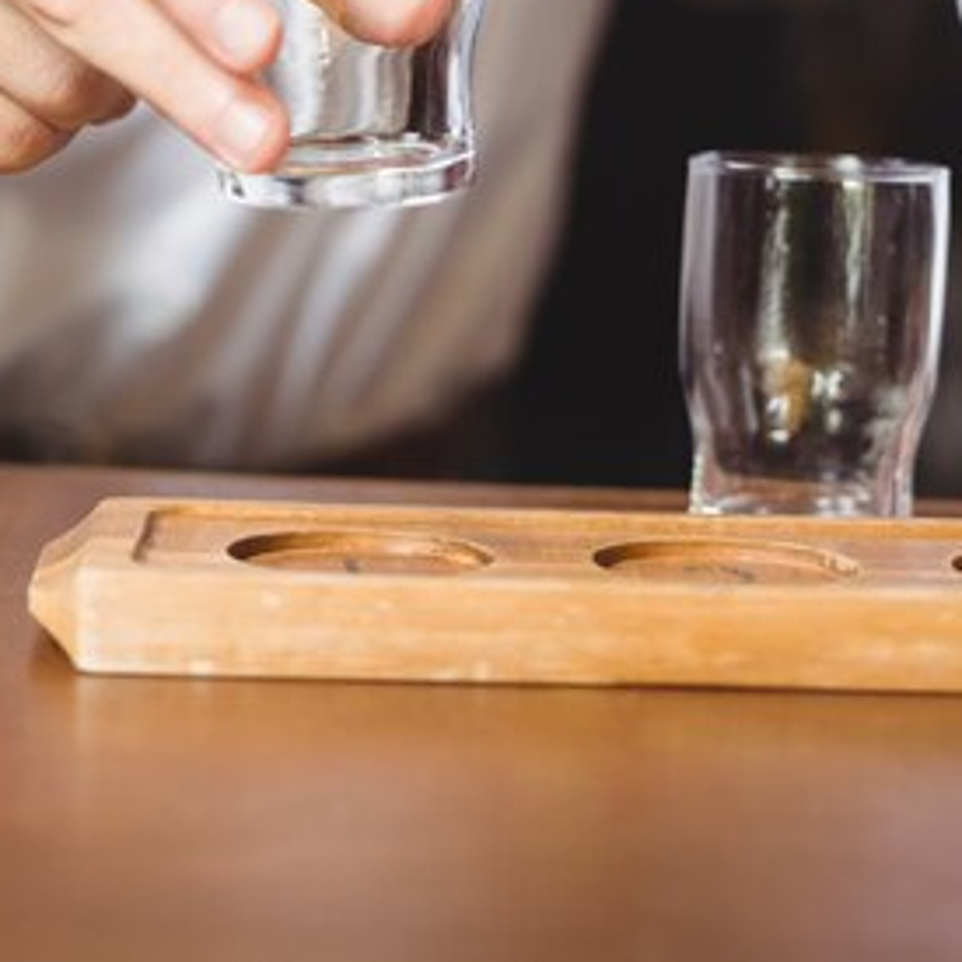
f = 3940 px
Point 8,327 lies at a distance from the glass base located at 355,176 of about 45.3 cm.
Relative to the glass base located at 355,176, point 8,327 is further back by 44.1 cm.
From the viewpoint of this photo, point 711,306 is 85.2 cm away.
The depth at point 162,341 is 121.3 cm.
Point 418,61 is at a depth of 76.5 cm.
